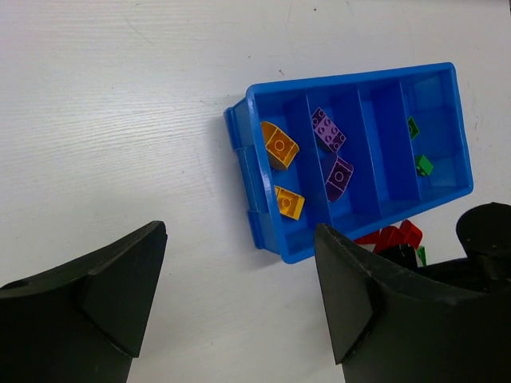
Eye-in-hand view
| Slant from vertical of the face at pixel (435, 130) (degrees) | 1 degree |
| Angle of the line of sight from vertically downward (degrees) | 24 degrees |
